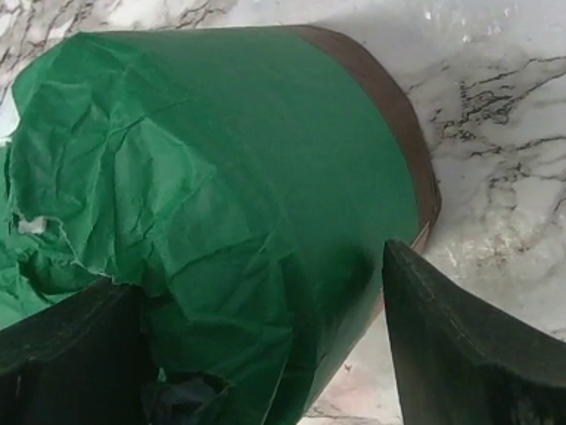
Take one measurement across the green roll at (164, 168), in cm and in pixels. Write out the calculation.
Real size ≈ 10.0 cm
Opposite edges: (57, 46), (338, 365)
Size in the image = √((338 - 57)² + (365 - 46)²) = 425 px
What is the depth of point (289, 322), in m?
0.120
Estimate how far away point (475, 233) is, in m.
0.213
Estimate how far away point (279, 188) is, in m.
0.124
